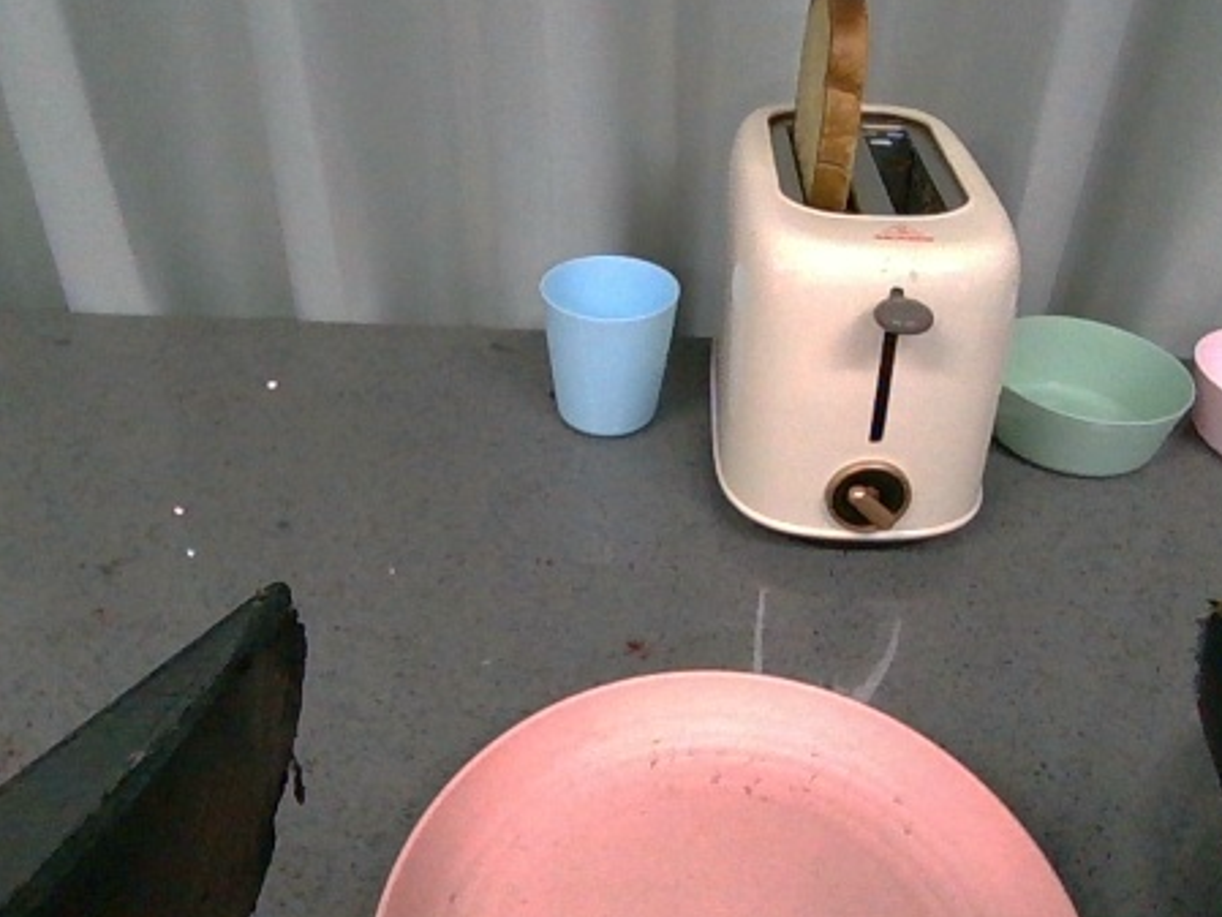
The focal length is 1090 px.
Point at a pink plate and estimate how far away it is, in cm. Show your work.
Location: (684, 850)
Opposite edges: (404, 853), (1041, 853)
Size in the image = 1041 - 404 = 637 px
Physical size ≈ 21.9 cm
Distance from the camera = focal length * physical size / size in the image = 1090 * 21.9 / 637 = 37.5 cm
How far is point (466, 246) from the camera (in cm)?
73.0
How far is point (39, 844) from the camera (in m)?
0.07
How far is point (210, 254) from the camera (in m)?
0.74
